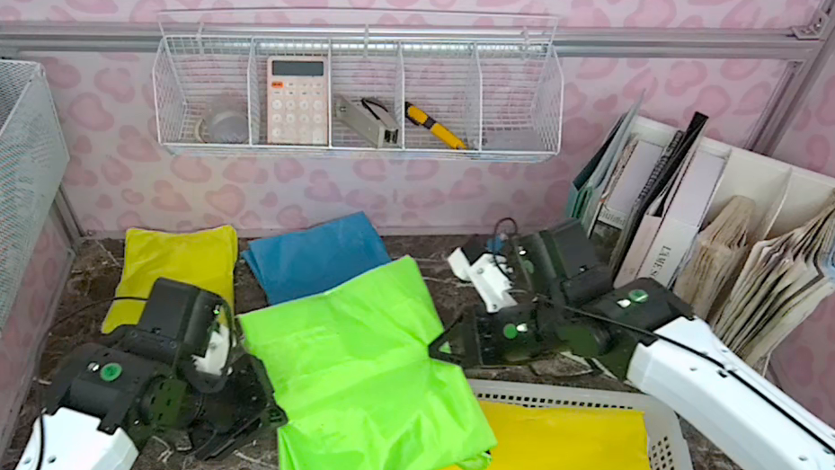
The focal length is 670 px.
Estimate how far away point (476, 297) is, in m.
0.716
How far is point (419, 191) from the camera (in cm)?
121.1
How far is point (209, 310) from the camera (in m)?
0.596
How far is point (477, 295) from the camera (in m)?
0.716
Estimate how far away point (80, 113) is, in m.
1.093
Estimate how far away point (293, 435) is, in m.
0.729
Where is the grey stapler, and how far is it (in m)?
(377, 126), 0.908 m
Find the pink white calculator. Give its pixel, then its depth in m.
(297, 83), 0.966 m
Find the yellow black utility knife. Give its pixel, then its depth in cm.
(416, 113), 101.1 cm
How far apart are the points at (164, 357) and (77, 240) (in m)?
0.796
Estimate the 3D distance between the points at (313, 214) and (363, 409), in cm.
56.9
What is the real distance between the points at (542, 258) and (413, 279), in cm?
21.1
